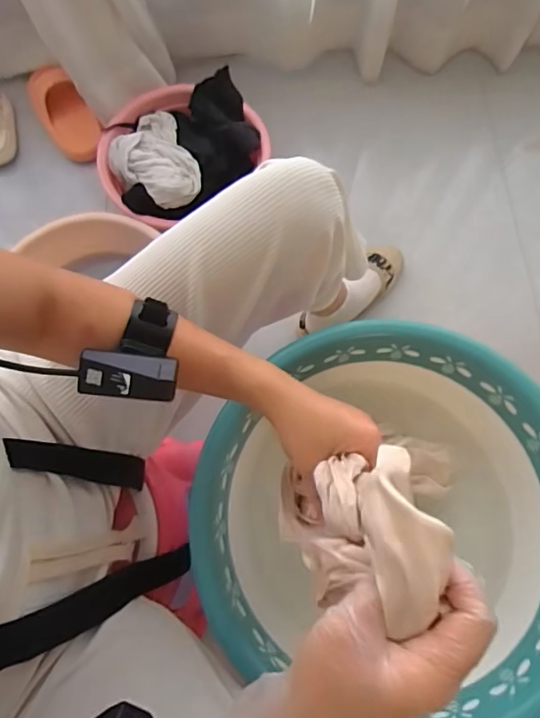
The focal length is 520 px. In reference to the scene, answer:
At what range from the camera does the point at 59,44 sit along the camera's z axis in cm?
86.8

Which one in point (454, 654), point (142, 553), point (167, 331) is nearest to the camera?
point (454, 654)

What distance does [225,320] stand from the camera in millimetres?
496

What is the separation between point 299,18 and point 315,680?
43.74 inches

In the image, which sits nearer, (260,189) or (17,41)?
(260,189)

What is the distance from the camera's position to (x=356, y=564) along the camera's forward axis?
31.1 cm

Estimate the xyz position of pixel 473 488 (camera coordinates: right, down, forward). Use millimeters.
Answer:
(230, 145, 598)

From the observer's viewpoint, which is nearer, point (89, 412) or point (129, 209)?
point (89, 412)

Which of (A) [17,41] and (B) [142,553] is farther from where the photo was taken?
(A) [17,41]

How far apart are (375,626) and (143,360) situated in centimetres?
22.7

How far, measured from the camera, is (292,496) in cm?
46.4

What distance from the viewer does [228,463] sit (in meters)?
0.52

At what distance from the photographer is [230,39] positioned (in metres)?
1.04

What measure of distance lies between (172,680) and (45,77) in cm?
102.8

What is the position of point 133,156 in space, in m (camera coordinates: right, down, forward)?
(-0.231, -0.343, 0.864)

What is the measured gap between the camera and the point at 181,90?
0.94 metres

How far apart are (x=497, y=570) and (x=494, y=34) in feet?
3.39

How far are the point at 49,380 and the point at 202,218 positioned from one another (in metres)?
0.21

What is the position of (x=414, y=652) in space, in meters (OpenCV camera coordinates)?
(0.069, 0.139, 0.257)

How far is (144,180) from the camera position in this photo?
33.67 inches

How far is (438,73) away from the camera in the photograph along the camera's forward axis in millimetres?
1088

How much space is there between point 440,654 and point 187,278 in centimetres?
36.7

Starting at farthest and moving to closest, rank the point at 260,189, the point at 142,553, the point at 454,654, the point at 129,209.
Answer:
the point at 129,209, the point at 142,553, the point at 260,189, the point at 454,654
